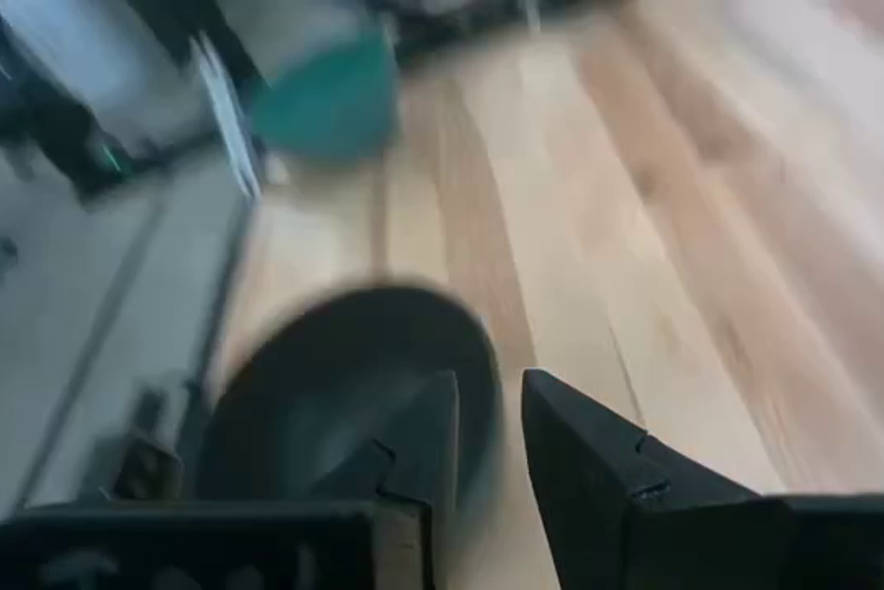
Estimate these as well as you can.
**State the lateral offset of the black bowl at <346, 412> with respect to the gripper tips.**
60 millimetres to the left

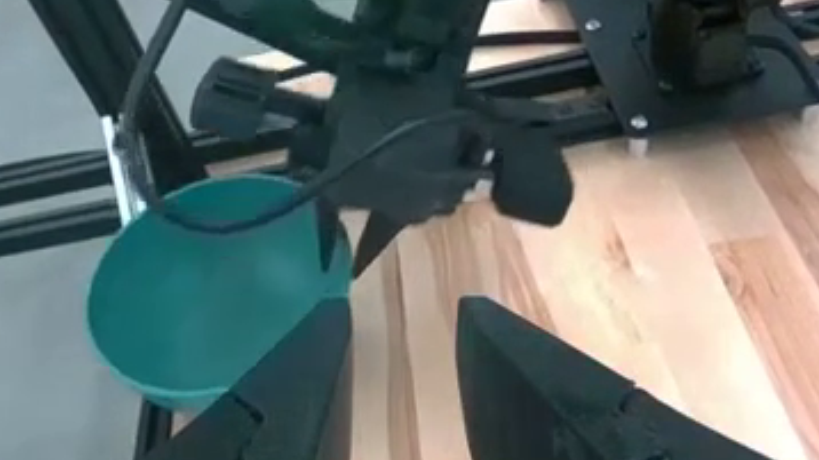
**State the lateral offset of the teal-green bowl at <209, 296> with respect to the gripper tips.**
83 millimetres to the left

